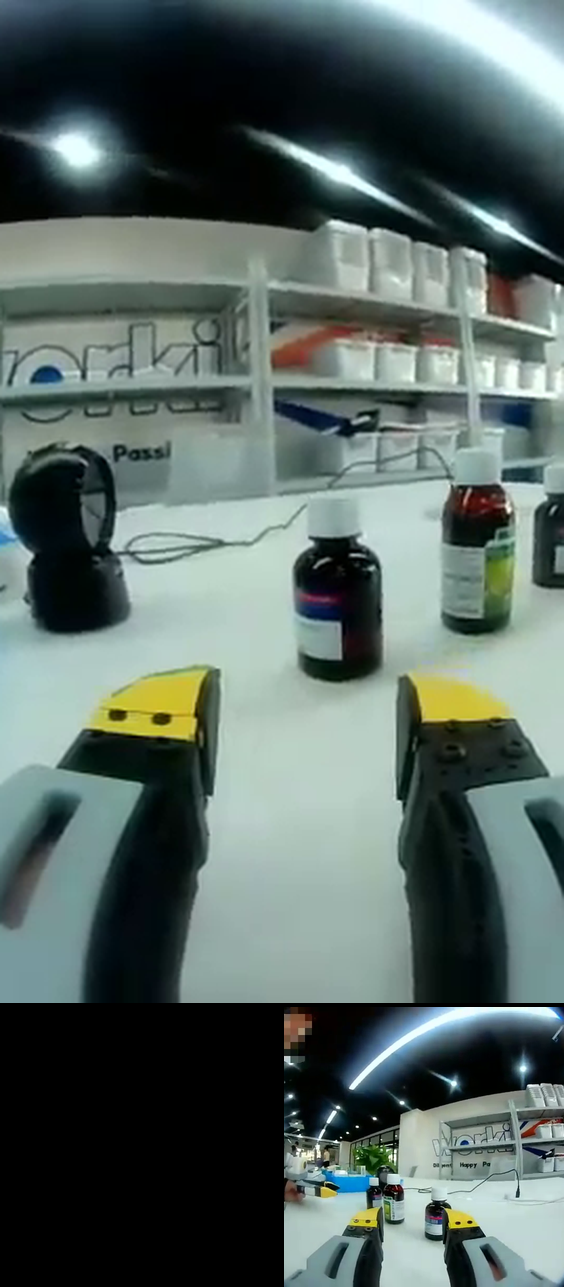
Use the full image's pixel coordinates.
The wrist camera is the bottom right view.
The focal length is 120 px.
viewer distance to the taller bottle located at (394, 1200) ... 23.9 centimeters
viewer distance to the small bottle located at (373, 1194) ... 30.3 centimeters
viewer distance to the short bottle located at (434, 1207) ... 19.1 centimeters
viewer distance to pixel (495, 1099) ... 231.5 centimeters
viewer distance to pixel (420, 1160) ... 336.6 centimeters
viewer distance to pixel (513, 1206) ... 27.9 centimeters
